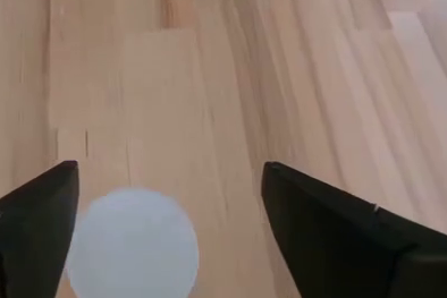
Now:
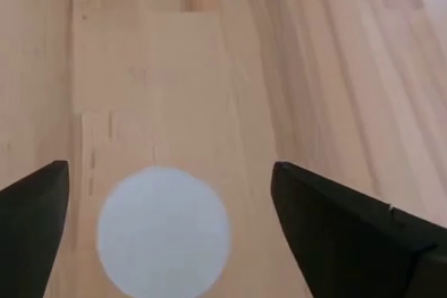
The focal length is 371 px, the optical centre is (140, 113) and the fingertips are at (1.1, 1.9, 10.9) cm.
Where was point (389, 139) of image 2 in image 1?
[360, 156]
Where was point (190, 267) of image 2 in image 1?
[160, 285]
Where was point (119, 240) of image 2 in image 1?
[90, 259]
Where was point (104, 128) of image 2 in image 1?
[81, 146]
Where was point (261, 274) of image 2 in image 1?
[235, 286]
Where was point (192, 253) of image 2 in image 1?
[162, 270]
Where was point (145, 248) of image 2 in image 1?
[116, 266]
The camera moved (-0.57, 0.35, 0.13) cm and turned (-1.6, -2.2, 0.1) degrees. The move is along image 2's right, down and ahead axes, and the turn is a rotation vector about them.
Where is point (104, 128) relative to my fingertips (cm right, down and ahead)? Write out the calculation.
In image 1: (81, 146)
Lens distortion: small
Without the rotation = (81, 146) rotated by (1.6, 2.2, -0.1) degrees = (96, 136)
Shift in x = 96 - 104 = -8 px, too small to triangulate
Depth: about 20.3 cm
Right of the camera = (x - centre x) * depth / focal length = (104 - 140) * 20.3 / 371 = -2.0 cm
Down from the camera = (y - centre y) * depth / focal length = (128 - 113) * 20.3 / 371 = 0.8 cm
Offset = (right, down, depth) - fingertips = (-2.0, 0.8, 20.3) - (1.1, 1.9, 10.9) = (-3.1, -1.1, 9.4) cm
Between the fingers? no
